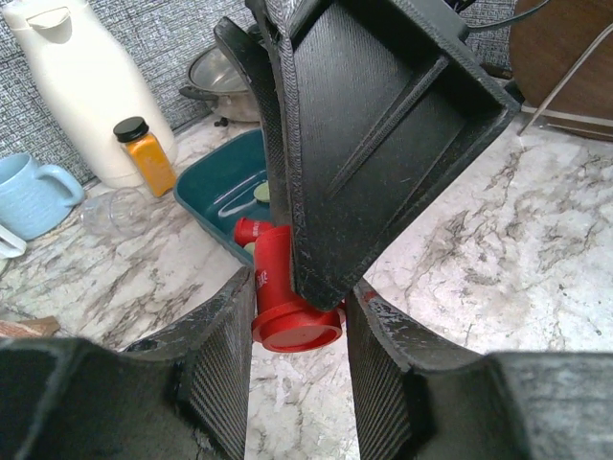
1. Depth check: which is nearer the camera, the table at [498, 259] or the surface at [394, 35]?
surface at [394, 35]
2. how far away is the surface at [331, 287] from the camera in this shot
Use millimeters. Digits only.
115
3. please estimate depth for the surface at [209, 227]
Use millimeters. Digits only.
382
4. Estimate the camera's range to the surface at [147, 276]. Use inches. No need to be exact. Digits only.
17
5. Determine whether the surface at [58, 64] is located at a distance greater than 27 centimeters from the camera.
Yes.
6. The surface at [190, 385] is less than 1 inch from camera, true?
No.
